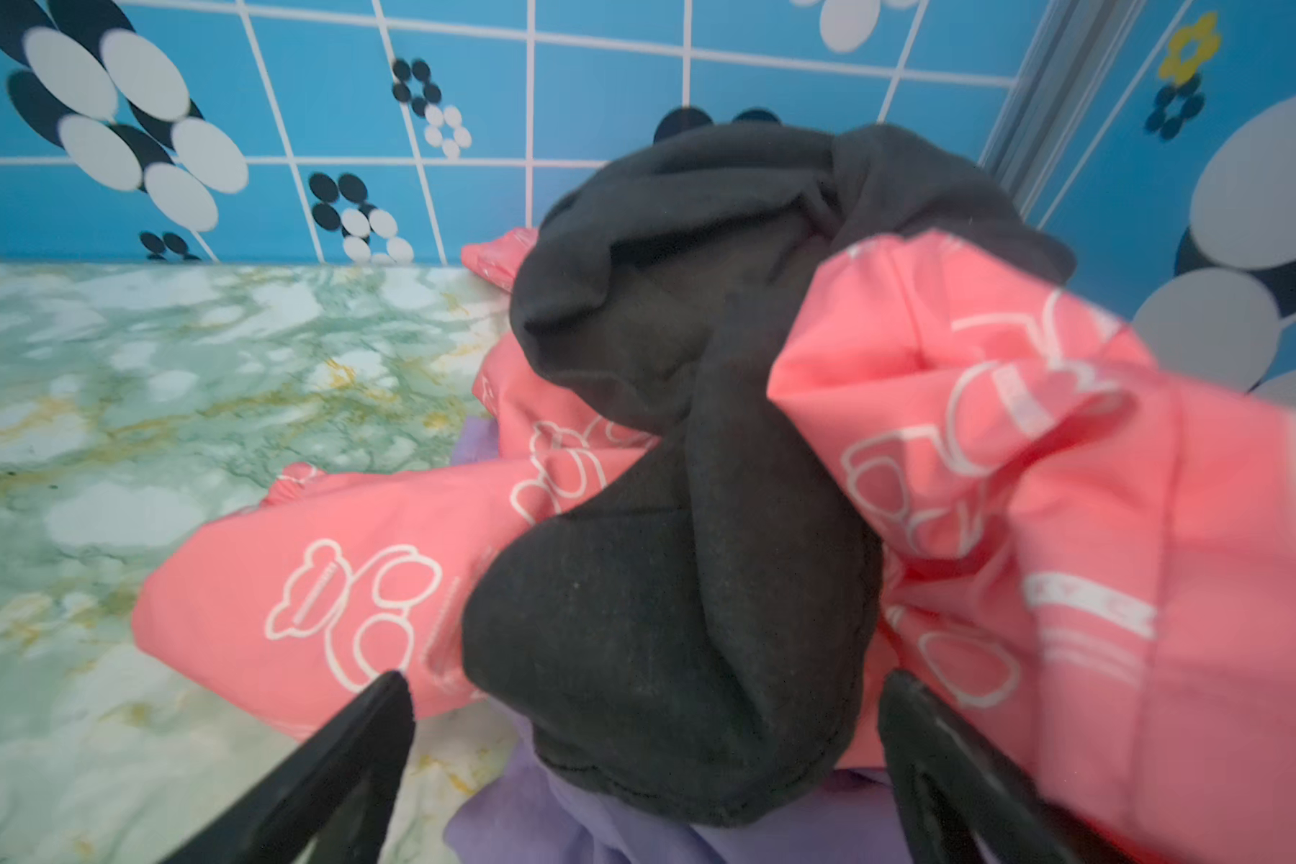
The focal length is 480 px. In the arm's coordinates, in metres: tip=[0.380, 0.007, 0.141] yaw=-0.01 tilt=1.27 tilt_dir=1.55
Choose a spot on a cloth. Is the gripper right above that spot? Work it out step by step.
Cloth: pixel (535, 820)
Going straight down, the gripper lands at: (632, 747)
Offset right in the image ≈ -0.033 m
Offset up in the image ≈ -0.003 m
Image right, in the arm's axes = (cos(yaw), sin(yaw)) = (cos(-0.01), sin(-0.01)) = (1.000, -0.010)
Image up, in the arm's axes = (-sin(yaw), cos(yaw)) = (0.010, 1.000)
Move = offset right · image right + offset up · image up = -0.033 · (1.000, -0.010) + (-0.003) · (0.010, 1.000) = (-0.033, -0.003) m
Target = tip + move = (0.380, 0.007) + (-0.033, -0.003) = (0.347, 0.004) m
Distance to move = √((-0.033)² + (-0.003)²) = 0.033 m
Lined up (within 0.02 m)? 0.033 ≥ 0.02, so no
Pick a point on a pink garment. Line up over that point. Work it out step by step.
Pink garment: pixel (314, 592)
Going straight down, the gripper lands at: (632, 747)
Offset right in the image ≈ -0.105 m
Offset up in the image ≈ 0.045 m
Image right, in the arm's axes = (cos(yaw), sin(yaw)) = (cos(-0.01), sin(-0.01)) = (1.000, -0.010)
Image up, in the arm's axes = (-sin(yaw), cos(yaw)) = (0.010, 1.000)
Move = offset right · image right + offset up · image up = -0.105 · (1.000, -0.010) + 0.045 · (0.010, 1.000) = (-0.105, 0.046) m
Target = tip + move = (0.380, 0.007) + (-0.105, 0.046) = (0.275, 0.053) m
Distance to move = √((-0.105)² + 0.046²) = 0.115 m
Lined up before the move (within 0.02 m)? 0.115 ≥ 0.02, so no
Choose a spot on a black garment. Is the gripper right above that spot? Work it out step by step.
Black garment: pixel (669, 622)
Going straight down, the gripper lands at: (632, 747)
Offset right in the image ≈ 0.010 m
Offset up in the image ≈ 0.025 m
Image right, in the arm's axes = (cos(yaw), sin(yaw)) = (cos(-0.01), sin(-0.01)) = (1.000, -0.010)
Image up, in the arm's axes = (-sin(yaw), cos(yaw)) = (0.010, 1.000)
Move = offset right · image right + offset up · image up = 0.010 · (1.000, -0.010) + 0.025 · (0.010, 1.000) = (0.010, 0.025) m
Target = tip + move = (0.380, 0.007) + (0.010, 0.025) = (0.390, 0.032) m
Distance to move = √(0.010² + 0.025²) = 0.027 m
Lined up (within 0.02 m)? 0.027 ≥ 0.02, so no
